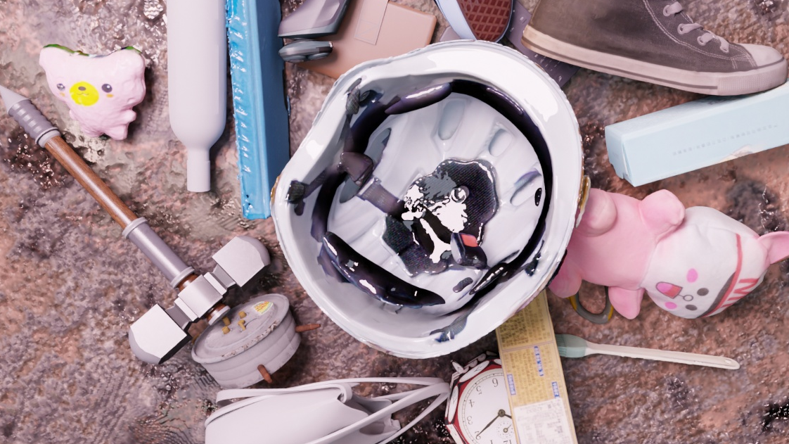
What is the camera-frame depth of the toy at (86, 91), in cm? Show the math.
Edges: (39, 63), (145, 63)
Real span parallel to the image plane ≈ 10.3 cm
Apparent span = 145 − 39 = 106 px
Focal length ≈ 650 px
Depth = focal length × real span / apparent span = 650 × 10.3 / 106 = 63.2 cm
